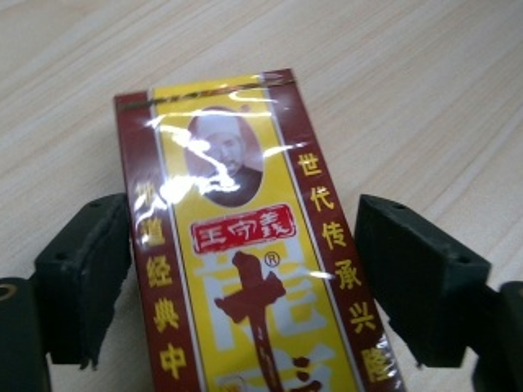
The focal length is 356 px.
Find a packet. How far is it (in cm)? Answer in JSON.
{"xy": [248, 246], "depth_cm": 9.6}
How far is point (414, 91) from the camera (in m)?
0.145
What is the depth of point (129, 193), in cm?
8.9
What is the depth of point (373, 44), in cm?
15.3
